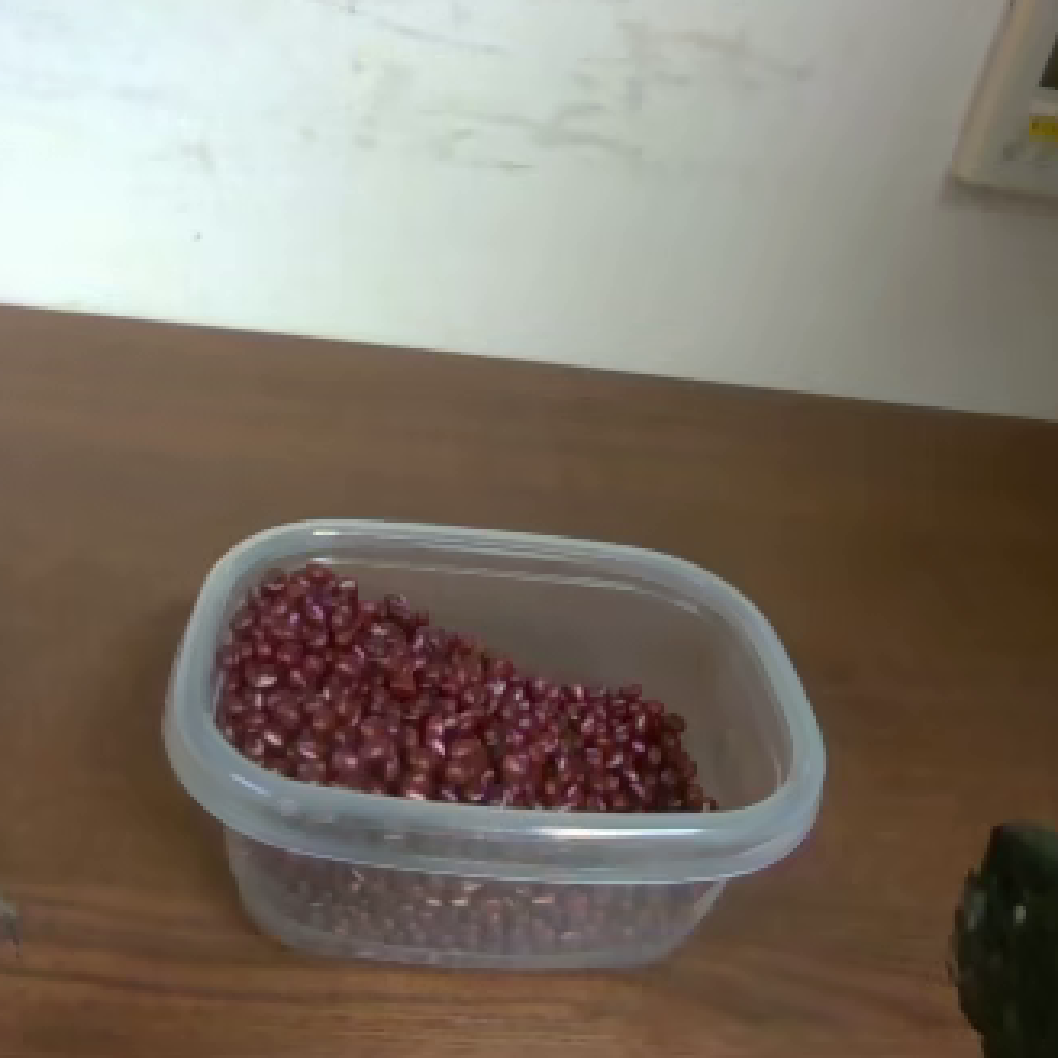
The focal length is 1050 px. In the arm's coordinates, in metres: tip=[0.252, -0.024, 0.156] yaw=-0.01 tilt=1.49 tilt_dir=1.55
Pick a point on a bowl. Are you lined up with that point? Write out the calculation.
Bowl: pixel (398, 882)
Where the gripper would land if lowered straight down: below the picture
Offset right in the picture ≈ -0.003 m
Offset up in the picture ≈ 0.104 m
Picture right, in the arm's axes = (cos(yaw), sin(yaw)) = (cos(-0.01), sin(-0.01)) = (1.000, -0.010)
Picture up, in the arm's axes = (-sin(yaw), cos(yaw)) = (0.010, 1.000)
Move = offset right · picture right + offset up · picture up = -0.003 · (1.000, -0.010) + 0.104 · (0.010, 1.000) = (-0.002, 0.104) m
New position = tip + move = (0.252, -0.024) + (-0.002, 0.104) = (0.250, 0.080) m
Distance to move = √((-0.002)² + 0.104²) = 0.104 m
Lined up (within 0.02 m)? 0.104 ≥ 0.02, so no
